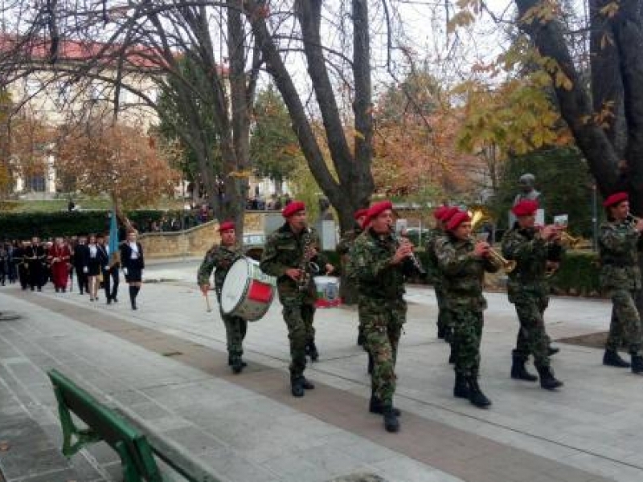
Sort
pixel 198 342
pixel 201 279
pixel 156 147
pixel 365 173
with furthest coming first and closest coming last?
pixel 156 147
pixel 365 173
pixel 198 342
pixel 201 279

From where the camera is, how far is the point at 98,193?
38.3 meters

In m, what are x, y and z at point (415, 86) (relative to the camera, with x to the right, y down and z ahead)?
(1.58, -2.59, 12.21)

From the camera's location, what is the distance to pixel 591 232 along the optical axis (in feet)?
67.8

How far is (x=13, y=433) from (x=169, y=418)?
1.31m

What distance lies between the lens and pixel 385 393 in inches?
240

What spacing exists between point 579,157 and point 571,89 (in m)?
13.9

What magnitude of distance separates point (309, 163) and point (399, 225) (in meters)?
4.23

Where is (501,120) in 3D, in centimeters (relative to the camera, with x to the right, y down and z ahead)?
(171, -115, 696)

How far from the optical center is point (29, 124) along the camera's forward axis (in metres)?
19.2

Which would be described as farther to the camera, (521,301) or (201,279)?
(201,279)

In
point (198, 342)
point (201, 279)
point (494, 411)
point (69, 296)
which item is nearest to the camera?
point (494, 411)

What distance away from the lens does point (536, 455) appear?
528 centimetres

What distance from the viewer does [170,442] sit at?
399 cm

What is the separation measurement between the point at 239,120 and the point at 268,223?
4.26 metres

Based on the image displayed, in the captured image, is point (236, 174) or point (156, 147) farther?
point (156, 147)

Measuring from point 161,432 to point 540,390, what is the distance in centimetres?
364

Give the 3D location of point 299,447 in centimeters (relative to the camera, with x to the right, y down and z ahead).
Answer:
(-17, 160, 562)

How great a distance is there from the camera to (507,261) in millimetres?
7000

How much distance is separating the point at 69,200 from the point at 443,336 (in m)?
36.8

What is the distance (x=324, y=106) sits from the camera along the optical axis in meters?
13.8

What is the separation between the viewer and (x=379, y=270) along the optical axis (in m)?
6.13

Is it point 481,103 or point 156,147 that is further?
point 156,147
